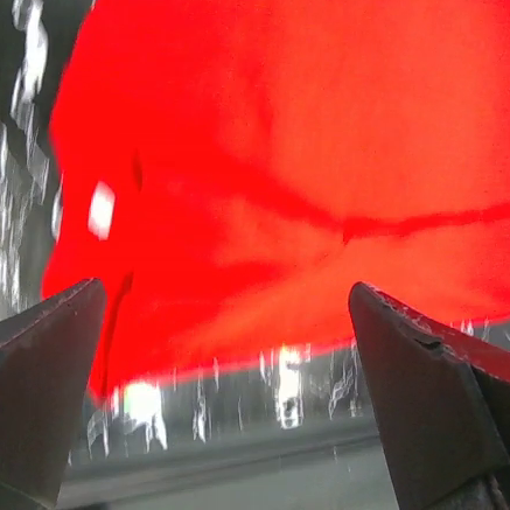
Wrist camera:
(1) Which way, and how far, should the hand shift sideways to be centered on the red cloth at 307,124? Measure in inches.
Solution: right by 2.5 in
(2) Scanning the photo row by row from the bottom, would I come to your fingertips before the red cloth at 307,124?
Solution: yes
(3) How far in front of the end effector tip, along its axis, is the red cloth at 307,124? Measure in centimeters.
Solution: 24.4 cm
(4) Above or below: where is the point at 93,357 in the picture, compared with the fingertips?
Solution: below
